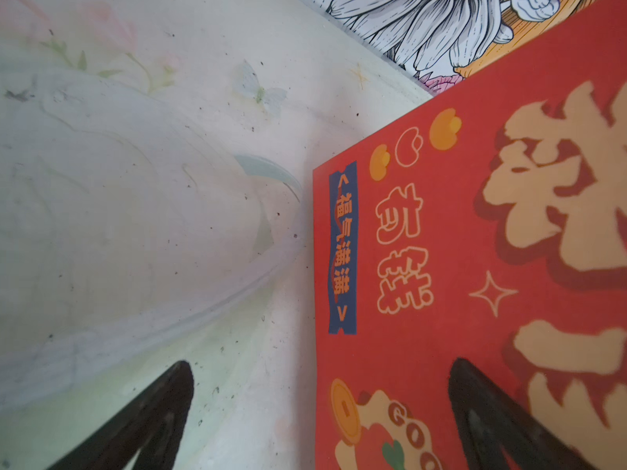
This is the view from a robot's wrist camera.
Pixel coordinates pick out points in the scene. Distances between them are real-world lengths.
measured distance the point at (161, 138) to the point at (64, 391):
12.1 cm
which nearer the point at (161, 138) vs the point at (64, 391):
The point at (64, 391)
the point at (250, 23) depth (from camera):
21.7 cm
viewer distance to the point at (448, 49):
38.2 cm
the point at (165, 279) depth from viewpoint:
14.2 cm
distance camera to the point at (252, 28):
21.7 cm
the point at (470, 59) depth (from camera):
40.2 cm
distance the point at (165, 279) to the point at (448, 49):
46.5 cm
